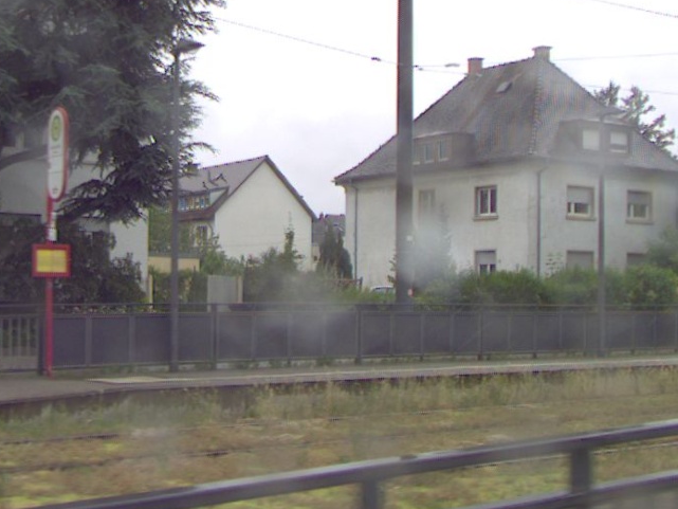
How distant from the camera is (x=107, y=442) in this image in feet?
30.5

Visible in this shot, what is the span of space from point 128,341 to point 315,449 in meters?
5.83

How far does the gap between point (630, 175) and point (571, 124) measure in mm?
4281

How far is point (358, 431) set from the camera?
33.7 ft

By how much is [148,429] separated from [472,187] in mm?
41570

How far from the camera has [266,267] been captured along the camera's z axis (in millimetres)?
29037

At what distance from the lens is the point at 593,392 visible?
1511 cm

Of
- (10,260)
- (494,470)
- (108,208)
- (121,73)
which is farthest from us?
(10,260)

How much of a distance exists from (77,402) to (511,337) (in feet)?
34.2

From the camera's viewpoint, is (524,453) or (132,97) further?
(132,97)

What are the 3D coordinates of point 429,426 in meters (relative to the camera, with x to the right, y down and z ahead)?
(0.87, 1.66, 10.83)

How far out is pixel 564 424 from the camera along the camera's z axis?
11441 mm

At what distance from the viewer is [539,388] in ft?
51.4

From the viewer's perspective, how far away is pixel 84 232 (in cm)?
2439

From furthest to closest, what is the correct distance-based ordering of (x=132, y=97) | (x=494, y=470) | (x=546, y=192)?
1. (x=546, y=192)
2. (x=132, y=97)
3. (x=494, y=470)

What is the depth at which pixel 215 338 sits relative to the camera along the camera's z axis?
1544 cm

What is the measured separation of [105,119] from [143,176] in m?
3.11

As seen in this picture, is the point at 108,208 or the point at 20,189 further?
the point at 20,189

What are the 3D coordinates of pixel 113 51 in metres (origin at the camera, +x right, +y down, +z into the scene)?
(-4.62, -4.04, 21.07)

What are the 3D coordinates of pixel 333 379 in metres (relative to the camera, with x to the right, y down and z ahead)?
(-0.10, 1.54, 13.59)

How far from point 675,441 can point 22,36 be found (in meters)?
13.8

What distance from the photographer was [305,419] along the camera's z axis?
1136cm

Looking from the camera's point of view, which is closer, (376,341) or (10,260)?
(376,341)
